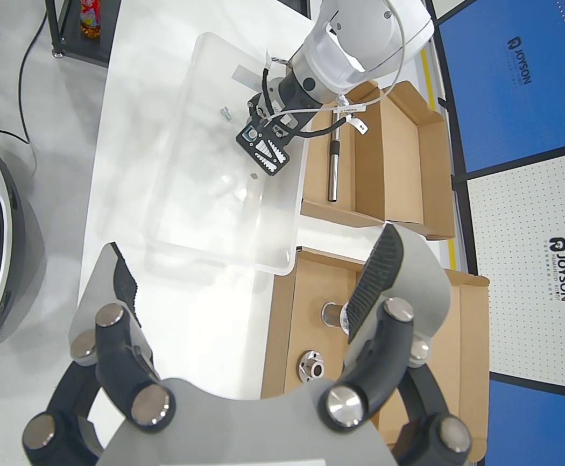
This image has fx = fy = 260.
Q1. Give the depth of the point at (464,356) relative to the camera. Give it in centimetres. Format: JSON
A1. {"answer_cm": 54.5}

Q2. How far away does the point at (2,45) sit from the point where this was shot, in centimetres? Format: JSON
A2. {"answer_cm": 65.9}

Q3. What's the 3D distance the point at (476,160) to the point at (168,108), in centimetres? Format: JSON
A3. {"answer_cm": 149.9}

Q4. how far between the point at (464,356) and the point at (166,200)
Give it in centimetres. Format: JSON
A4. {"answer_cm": 63.4}

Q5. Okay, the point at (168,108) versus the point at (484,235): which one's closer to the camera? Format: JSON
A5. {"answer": "point at (168,108)"}

